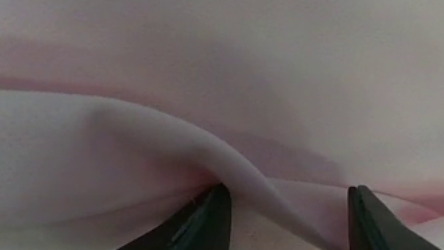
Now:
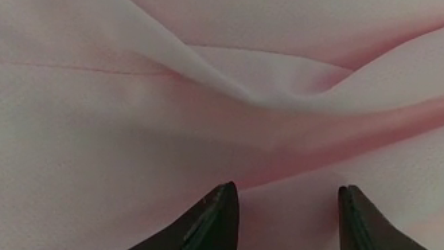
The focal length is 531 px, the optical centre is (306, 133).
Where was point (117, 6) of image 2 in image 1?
hidden
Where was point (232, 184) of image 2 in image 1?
moved
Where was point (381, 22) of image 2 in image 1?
hidden
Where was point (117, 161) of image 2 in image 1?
out of view
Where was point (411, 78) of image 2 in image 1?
out of view
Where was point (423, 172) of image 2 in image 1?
out of view
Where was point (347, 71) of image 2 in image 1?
out of view
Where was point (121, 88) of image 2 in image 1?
out of view
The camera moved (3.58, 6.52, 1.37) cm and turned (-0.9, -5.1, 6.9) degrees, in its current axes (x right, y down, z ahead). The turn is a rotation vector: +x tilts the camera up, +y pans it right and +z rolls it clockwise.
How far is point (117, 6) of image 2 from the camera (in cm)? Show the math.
Same point in image 1: hidden, so can't triangulate
Depth by eye ≈ 14.0 cm
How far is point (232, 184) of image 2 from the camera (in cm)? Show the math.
Same point in image 1: it moved, so can't triangulate
Depth by eye ≈ 14.8 cm
